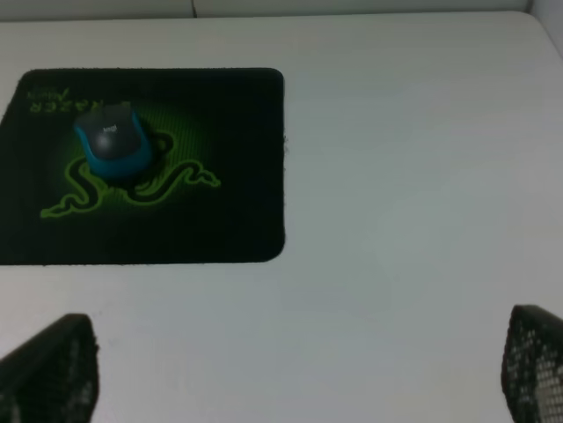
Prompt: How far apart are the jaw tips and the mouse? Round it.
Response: About 15 in.

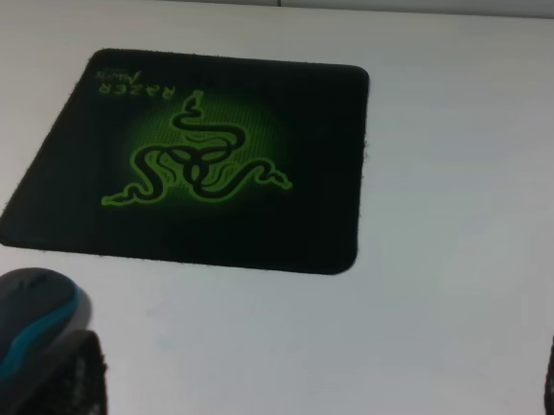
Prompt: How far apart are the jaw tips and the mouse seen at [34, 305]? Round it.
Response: About 12 in.

